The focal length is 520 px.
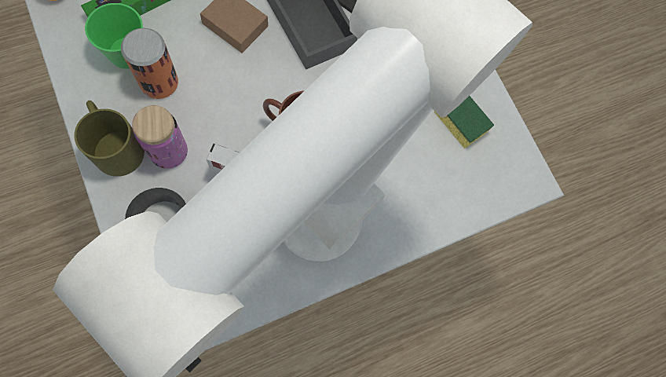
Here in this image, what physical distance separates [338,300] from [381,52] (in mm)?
1296

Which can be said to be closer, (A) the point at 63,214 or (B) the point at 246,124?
(B) the point at 246,124

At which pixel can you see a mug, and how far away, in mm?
(107,140), 877 mm

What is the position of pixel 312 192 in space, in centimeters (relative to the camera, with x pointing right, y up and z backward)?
(-1.7, -0.3, -42.9)

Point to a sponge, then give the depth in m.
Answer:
(467, 122), 0.919 m

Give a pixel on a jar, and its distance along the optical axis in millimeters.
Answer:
(159, 137), 764 millimeters

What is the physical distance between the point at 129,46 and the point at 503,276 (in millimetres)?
1352

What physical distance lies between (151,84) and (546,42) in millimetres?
1621

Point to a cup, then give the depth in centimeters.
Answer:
(111, 30), 90.6 centimeters

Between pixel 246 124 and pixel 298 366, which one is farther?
pixel 298 366

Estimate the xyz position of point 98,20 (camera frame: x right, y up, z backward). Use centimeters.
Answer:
(-39.0, 27.9, -87.3)

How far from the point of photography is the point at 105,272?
407 mm

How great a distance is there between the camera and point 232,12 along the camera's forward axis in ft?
3.07

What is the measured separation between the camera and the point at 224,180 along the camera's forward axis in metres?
0.43

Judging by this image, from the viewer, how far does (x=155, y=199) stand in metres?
0.84

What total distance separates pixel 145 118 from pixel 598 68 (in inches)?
70.30

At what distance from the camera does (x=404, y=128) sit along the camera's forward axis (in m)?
0.52

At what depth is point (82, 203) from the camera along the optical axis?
1.64 metres

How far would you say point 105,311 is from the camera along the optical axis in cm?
40.5

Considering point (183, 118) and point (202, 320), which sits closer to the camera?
point (202, 320)

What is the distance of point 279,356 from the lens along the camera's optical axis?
5.151 ft
